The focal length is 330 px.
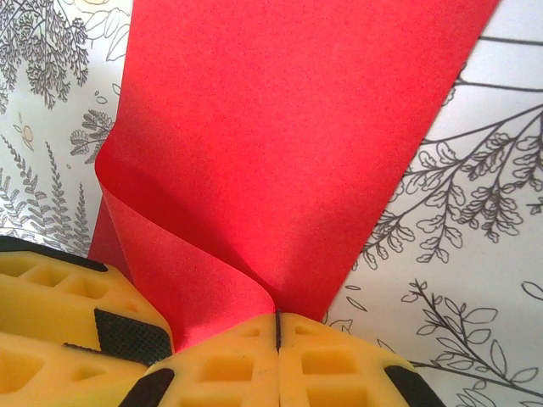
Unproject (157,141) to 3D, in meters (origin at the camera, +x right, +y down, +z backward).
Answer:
(-0.038, -0.020, -0.108)

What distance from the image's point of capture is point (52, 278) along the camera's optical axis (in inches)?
4.06

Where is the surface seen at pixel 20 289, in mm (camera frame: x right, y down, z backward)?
(-70, 24, -90)

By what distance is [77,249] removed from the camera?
152 millimetres

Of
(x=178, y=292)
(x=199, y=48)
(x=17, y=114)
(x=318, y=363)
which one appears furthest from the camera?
(x=17, y=114)

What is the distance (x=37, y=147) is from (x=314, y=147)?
0.14 meters

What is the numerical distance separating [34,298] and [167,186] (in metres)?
0.05

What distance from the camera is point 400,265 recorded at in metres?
0.08

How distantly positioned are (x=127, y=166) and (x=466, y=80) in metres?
0.11

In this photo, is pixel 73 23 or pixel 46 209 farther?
pixel 46 209

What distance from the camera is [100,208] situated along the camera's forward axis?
0.439 feet

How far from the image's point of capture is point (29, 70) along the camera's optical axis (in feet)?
0.46

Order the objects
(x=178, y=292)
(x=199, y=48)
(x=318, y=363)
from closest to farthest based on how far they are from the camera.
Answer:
(x=318, y=363) → (x=199, y=48) → (x=178, y=292)

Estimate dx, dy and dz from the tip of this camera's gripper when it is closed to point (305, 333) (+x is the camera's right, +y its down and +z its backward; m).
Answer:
(0.006, -0.005, 0.015)

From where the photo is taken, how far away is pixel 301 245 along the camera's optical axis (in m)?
0.09

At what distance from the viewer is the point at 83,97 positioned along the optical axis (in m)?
0.12

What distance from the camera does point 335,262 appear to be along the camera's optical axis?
0.09 meters

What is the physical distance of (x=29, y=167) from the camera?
160 mm

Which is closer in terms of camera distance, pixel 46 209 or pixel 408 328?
pixel 408 328

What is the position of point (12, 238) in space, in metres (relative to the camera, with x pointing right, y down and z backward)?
(-0.090, 0.012, -0.112)

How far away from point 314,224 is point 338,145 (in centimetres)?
2.1

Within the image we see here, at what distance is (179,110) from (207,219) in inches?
1.36

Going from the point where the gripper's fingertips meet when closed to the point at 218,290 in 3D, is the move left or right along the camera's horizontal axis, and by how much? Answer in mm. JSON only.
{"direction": "left", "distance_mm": 19}

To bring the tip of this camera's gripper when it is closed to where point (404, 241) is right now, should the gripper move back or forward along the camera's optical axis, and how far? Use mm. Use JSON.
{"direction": "back", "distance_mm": 18}

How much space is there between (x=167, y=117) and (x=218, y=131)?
0.066 feet

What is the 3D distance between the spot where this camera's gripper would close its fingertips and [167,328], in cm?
3.3

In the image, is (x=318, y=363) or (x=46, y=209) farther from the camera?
(x=46, y=209)
